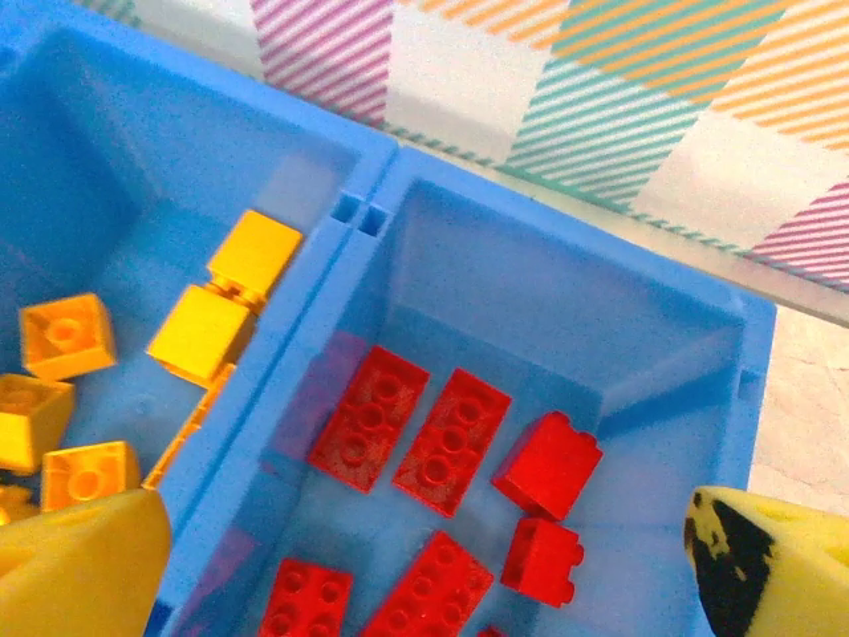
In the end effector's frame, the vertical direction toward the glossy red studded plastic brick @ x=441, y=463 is down.
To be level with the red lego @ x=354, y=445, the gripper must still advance 4.8 inches.
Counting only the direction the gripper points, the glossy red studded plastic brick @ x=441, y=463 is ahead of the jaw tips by 4.7 inches.
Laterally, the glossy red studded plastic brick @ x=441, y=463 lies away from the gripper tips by 0.3 inches right.
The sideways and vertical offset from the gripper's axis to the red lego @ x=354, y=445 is 1.2 inches left and 3.3 inches down.
